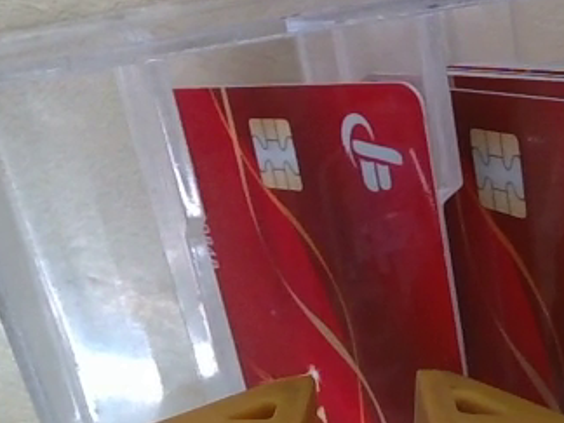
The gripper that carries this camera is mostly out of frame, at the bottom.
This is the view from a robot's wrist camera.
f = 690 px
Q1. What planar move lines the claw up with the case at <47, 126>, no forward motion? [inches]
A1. Shift 2.5 inches left and 0.7 inches up.

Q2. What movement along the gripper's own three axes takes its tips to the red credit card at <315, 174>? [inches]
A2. 0.3 inches left, 1.2 inches up and 0.4 inches forward, gripper frame.

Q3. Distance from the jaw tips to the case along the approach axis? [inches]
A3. Roughly 2.1 inches ahead of the tips.

